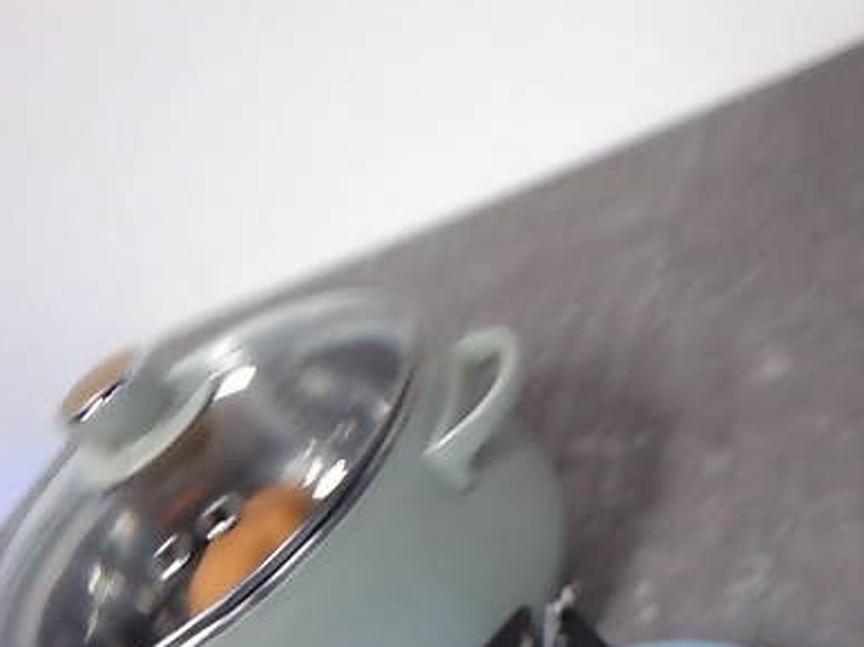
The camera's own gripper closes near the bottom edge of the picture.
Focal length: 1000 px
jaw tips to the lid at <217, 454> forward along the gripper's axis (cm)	35.5
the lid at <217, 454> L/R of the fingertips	left
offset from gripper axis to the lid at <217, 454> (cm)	left 16.4, then down 11.8
